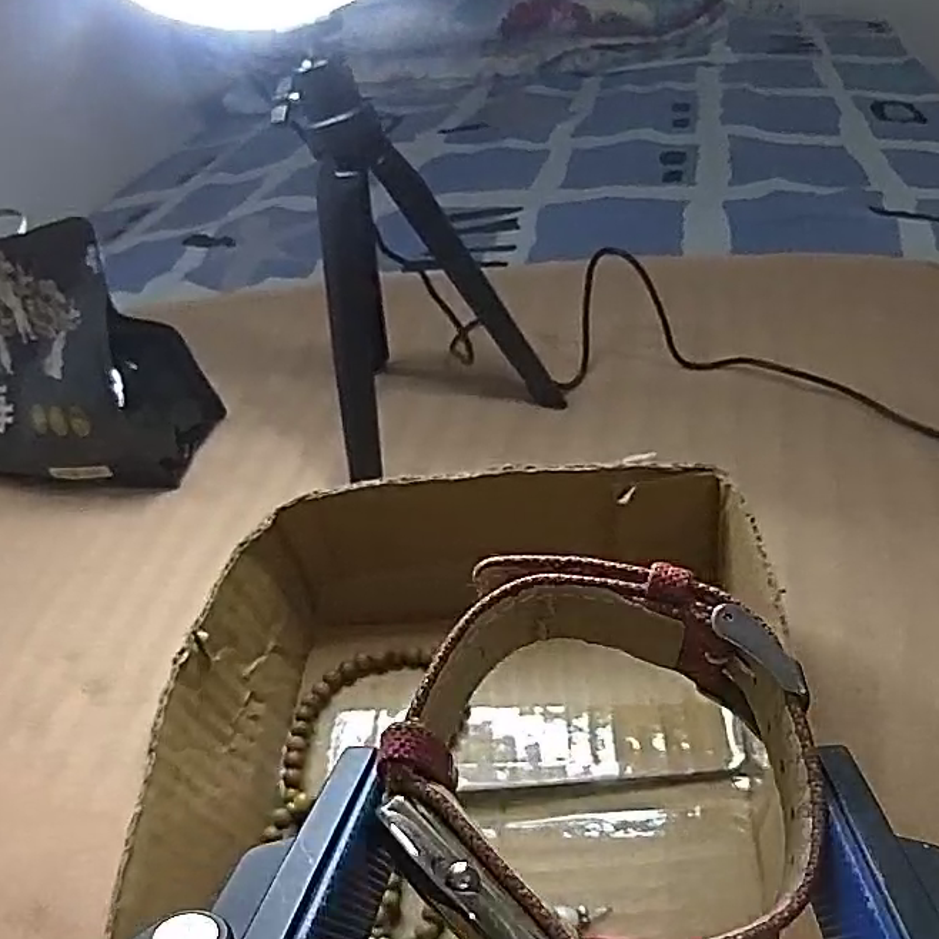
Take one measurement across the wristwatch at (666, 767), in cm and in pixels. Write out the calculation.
Actual size: about 5.4 cm
Edges: (385, 788), (818, 757)
Apparent size = sqrt((818 - 385)^2 + (788 - 757)^2) = 434 px
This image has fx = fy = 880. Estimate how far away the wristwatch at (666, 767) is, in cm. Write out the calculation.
Distance from the camera = focal length * actual size / apparent size = 880 * 5.4 / 434 = 10.9 cm
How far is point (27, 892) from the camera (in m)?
0.249
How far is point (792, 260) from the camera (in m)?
0.523
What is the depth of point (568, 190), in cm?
68.3
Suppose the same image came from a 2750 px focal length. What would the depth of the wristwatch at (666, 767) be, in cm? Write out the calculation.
Distance from the camera = focal length * actual size / apparent size = 2750 * 5.4 / 434 = 34.2 cm
